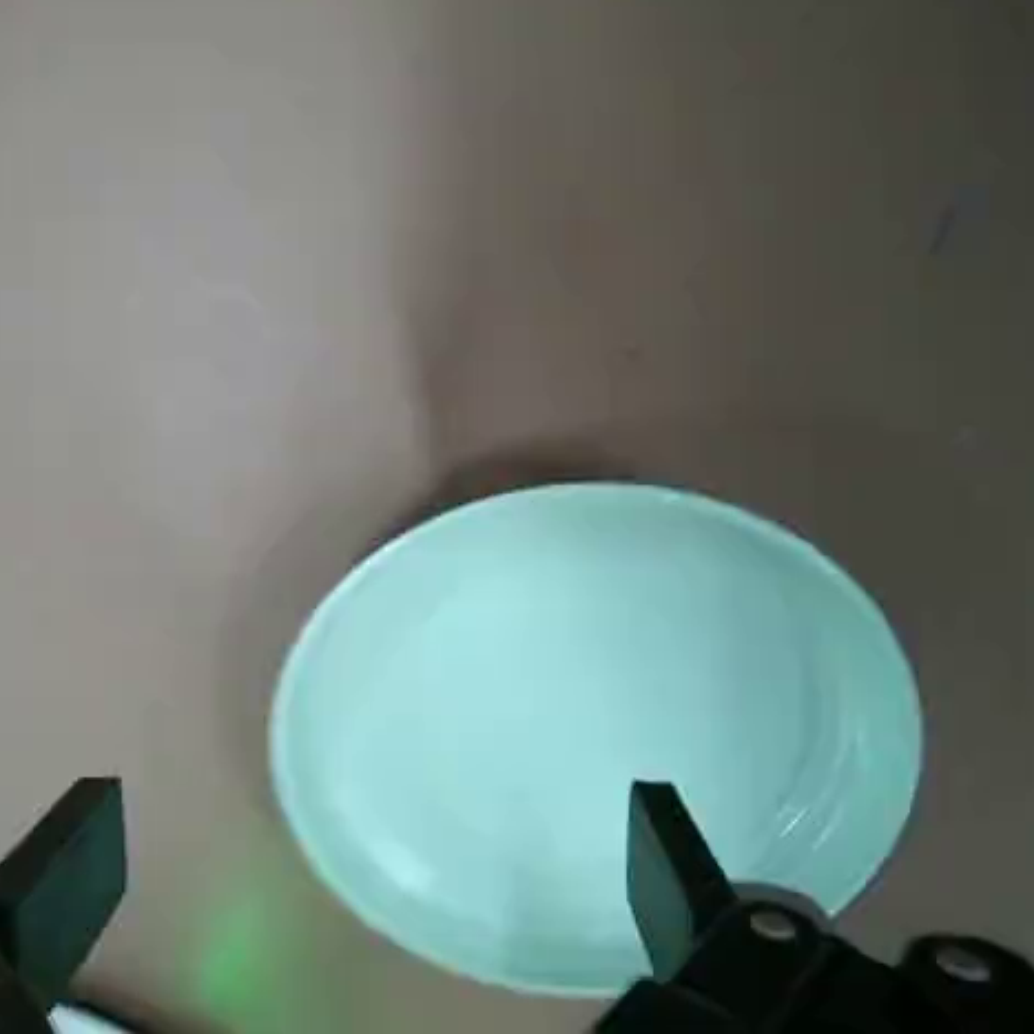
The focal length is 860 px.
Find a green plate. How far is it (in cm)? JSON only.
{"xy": [601, 727], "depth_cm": 29.0}
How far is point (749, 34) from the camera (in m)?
0.205
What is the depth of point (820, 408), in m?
0.240
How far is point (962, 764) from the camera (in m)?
0.284
